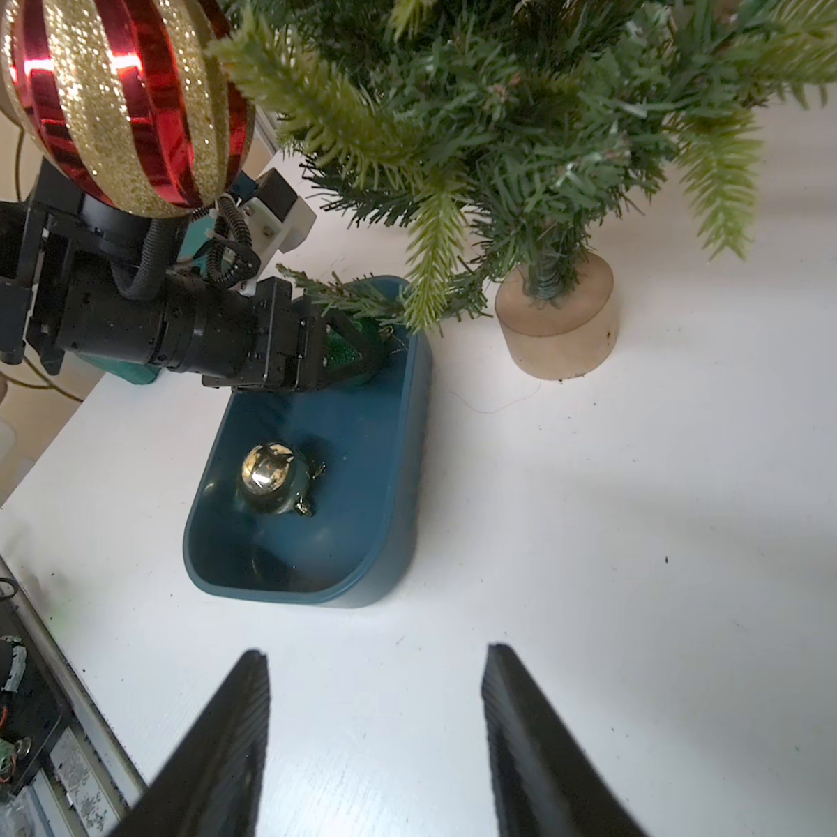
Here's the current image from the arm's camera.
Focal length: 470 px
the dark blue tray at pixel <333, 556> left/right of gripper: Left.
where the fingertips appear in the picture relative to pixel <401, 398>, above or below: Below.
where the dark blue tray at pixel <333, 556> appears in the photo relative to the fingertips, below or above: Above.
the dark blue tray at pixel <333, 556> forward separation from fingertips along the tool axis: 207 mm.
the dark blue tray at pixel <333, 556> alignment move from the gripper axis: 26 mm left; 161 mm down.
